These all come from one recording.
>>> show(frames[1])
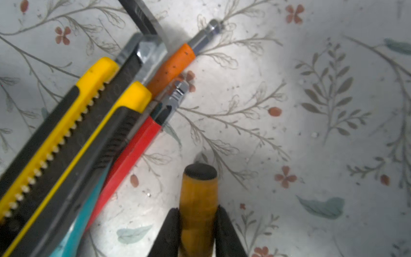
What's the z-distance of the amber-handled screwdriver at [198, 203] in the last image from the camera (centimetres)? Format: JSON {"value_cm": 8.4}
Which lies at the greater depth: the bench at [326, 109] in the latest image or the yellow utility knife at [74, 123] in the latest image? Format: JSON {"value": "bench"}
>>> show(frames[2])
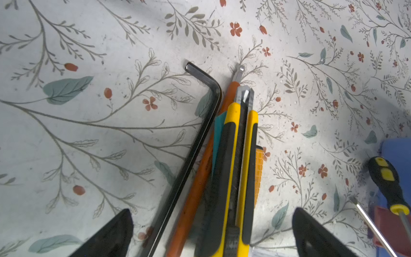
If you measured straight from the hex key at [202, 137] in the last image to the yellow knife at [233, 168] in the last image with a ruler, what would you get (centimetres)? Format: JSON {"value_cm": 4.2}
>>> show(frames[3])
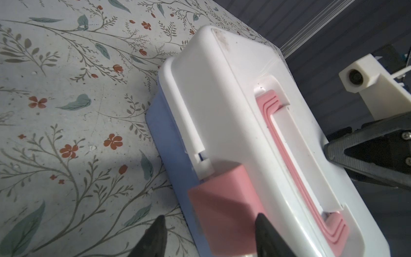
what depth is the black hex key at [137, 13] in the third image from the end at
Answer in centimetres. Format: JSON {"value_cm": 9.3}
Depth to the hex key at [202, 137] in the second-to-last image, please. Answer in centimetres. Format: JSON {"value_cm": 15.6}
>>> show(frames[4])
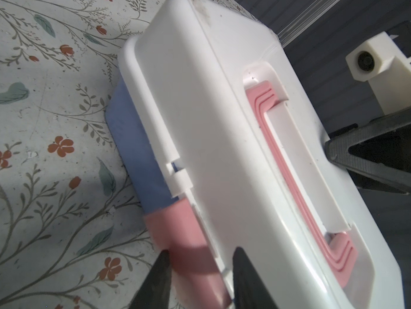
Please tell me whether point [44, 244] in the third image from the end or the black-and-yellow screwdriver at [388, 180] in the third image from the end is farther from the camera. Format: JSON {"value": "black-and-yellow screwdriver at [388, 180] in the third image from the end"}
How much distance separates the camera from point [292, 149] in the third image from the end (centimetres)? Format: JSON {"value_cm": 19.4}
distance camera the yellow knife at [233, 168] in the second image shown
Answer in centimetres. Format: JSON {"value_cm": 13.1}
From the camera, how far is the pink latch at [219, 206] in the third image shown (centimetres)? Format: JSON {"value_cm": 10.6}
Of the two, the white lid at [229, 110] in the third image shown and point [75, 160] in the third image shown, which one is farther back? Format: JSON {"value": "point [75, 160] in the third image shown"}
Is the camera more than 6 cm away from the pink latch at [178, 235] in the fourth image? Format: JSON {"value": true}
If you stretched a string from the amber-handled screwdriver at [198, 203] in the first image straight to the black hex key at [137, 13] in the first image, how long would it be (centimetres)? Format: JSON {"value_cm": 10.7}
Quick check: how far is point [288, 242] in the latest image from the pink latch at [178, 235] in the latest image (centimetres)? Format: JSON {"value_cm": 5.2}
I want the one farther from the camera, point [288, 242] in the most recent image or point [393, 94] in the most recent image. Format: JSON {"value": "point [393, 94] in the most recent image"}
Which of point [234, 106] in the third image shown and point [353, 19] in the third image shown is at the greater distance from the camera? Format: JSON {"value": "point [353, 19] in the third image shown"}
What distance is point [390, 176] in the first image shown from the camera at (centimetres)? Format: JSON {"value_cm": 10.3}
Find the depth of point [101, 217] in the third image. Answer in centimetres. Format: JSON {"value_cm": 14.5}
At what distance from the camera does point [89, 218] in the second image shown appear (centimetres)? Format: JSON {"value_cm": 12.6}
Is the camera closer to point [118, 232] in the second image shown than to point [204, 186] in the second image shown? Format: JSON {"value": true}
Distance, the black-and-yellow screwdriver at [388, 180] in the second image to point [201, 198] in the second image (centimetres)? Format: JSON {"value_cm": 23.8}
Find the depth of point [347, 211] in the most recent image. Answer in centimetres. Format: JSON {"value_cm": 14.8}
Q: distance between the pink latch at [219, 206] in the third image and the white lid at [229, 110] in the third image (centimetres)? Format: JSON {"value_cm": 5.8}
